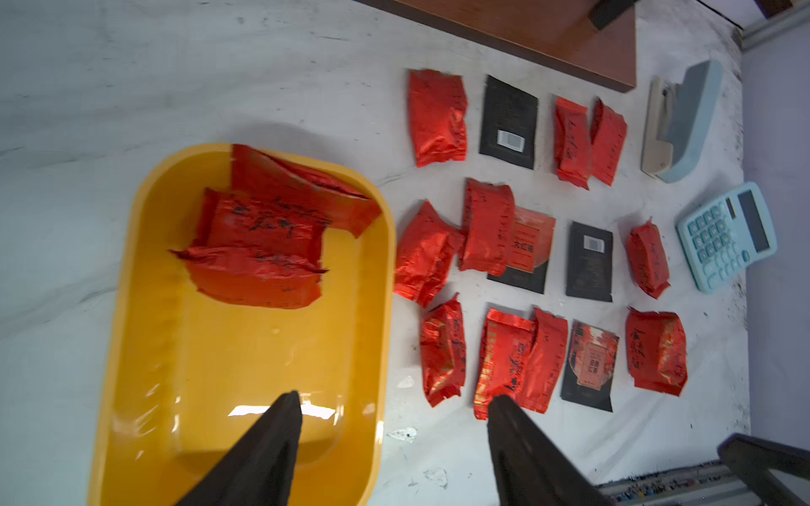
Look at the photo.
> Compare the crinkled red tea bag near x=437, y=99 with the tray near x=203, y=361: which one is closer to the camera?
The tray
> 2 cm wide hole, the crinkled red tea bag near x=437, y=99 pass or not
Nope
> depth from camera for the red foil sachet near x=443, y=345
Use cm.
26.5 cm
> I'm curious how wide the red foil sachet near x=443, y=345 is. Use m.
0.043 m
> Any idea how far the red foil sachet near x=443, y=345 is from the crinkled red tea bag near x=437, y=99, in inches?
8.7 in
